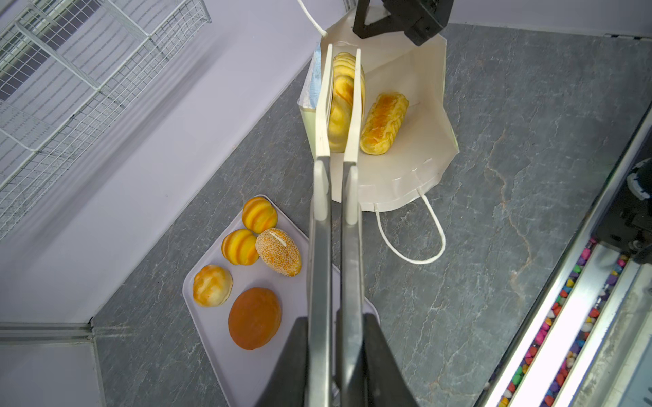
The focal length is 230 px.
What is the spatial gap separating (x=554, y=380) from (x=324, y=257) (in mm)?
357

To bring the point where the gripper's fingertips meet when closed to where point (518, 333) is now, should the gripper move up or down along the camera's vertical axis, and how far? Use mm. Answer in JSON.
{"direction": "down", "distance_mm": 109}

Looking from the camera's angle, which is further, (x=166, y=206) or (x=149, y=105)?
(x=166, y=206)

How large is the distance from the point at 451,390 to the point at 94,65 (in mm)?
773

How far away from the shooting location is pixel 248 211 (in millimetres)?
476

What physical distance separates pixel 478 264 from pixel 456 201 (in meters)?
0.097

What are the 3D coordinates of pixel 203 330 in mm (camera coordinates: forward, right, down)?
(455, -252, 242)

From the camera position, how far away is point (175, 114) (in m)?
0.568

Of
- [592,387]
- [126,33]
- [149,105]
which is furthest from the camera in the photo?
[149,105]

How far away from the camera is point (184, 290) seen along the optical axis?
0.509 metres

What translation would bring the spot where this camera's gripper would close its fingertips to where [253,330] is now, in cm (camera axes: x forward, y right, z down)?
(28.2, -12.5, 15.0)

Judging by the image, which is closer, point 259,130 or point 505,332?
point 505,332

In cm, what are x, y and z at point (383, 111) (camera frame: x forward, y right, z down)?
(35.9, 8.3, -12.9)

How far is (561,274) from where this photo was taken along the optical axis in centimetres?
29.8

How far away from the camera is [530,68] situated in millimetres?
427

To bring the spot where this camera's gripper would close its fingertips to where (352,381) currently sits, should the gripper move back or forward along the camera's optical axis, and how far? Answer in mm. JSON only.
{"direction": "back", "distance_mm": 20}

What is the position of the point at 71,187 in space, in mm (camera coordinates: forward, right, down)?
(494, -559, -25)

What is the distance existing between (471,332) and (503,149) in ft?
0.912

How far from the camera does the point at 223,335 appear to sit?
437mm

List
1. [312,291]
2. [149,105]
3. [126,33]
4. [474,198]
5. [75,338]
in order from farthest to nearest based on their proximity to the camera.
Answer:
[75,338] > [149,105] > [126,33] > [474,198] > [312,291]

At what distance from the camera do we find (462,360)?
0.299m

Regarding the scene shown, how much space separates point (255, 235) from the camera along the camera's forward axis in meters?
0.501

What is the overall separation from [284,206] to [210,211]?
228mm

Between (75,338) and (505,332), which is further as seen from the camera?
(75,338)

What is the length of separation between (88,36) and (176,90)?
15.5 centimetres

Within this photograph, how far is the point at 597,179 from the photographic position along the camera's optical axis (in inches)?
12.66

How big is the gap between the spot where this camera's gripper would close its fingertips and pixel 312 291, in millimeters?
19
